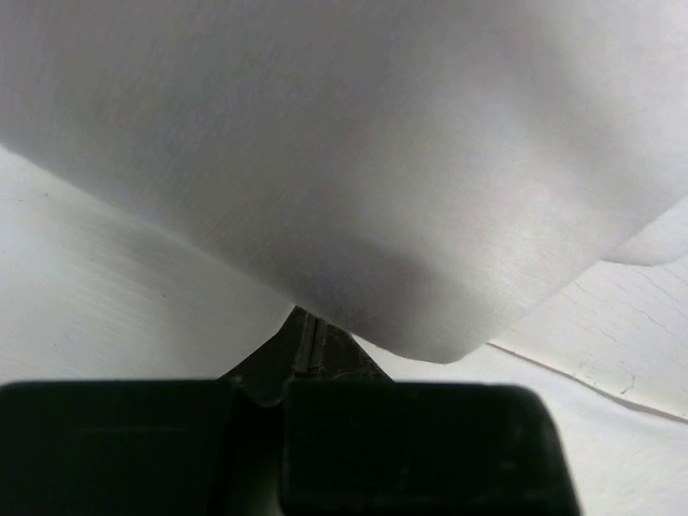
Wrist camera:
Point (x=668, y=189) vs point (x=227, y=343), which is nearer the lens?
Point (x=668, y=189).
Distance, point (x=513, y=444) to point (x=227, y=343) (cm)?
Approximately 13.3 cm.
What is the true 3D distance from point (x=668, y=189) to point (x=145, y=328) (cm)?
Approximately 14.6 cm.
What distance is there between point (x=55, y=189) and point (x=242, y=367) (cm)?
Approximately 8.1 cm.
point (x=145, y=328) vs point (x=55, y=189), which is further away
Point (x=145, y=328).
Does point (x=242, y=367) or point (x=513, y=444) sit farther from the camera?
Point (x=242, y=367).
Please tell me the depth of point (x=108, y=389) as seen from the camera. In cm, please.
Approximately 3.5 cm.
